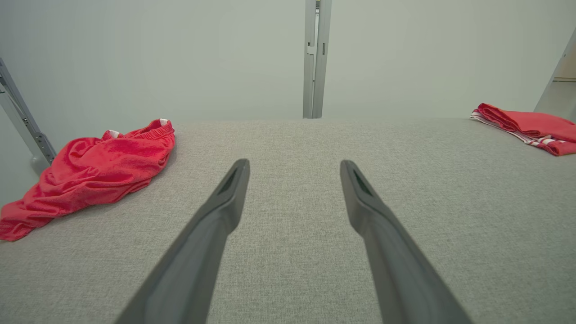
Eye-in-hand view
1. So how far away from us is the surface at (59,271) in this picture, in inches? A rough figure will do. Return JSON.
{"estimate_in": 8}
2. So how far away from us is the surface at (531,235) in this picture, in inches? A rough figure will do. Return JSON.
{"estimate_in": 9}
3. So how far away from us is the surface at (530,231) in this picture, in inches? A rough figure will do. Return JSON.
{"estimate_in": 9}
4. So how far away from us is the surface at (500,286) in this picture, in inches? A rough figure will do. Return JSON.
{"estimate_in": 7}
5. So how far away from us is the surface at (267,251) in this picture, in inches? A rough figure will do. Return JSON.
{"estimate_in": 9}
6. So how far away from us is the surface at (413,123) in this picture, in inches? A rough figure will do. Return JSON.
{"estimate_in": 19}
